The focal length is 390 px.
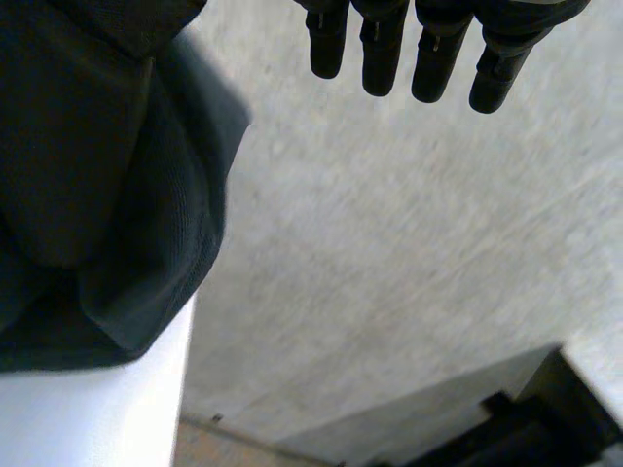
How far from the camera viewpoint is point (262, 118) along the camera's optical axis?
1.749 ft

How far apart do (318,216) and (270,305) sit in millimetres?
225

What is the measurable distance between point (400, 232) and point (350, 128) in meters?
0.221

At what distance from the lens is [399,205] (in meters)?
0.649

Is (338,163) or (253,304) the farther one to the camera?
(253,304)

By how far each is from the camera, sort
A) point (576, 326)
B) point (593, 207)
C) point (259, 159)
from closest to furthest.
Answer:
point (259, 159)
point (593, 207)
point (576, 326)

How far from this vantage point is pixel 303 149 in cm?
56.7

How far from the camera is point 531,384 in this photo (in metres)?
1.061

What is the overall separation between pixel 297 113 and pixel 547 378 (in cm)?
100.8

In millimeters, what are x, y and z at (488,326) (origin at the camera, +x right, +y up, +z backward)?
(415, -222, -880)

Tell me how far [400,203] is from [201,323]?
17.78 inches

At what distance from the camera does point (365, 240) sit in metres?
0.686

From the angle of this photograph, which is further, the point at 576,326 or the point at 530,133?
the point at 576,326

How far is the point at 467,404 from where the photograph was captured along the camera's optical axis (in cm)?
109.1

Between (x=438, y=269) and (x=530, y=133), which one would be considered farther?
(x=438, y=269)

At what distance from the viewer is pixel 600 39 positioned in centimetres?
52.1

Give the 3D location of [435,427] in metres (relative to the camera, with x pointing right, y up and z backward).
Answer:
(0.388, -0.602, -1.159)

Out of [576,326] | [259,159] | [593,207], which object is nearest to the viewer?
[259,159]

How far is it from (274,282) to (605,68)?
2.028 ft

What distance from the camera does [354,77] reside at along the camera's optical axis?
514mm

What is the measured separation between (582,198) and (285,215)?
0.535 meters

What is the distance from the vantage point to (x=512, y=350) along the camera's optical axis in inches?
37.50

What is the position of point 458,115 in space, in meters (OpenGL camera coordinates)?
(0.223, 0.170, -0.564)
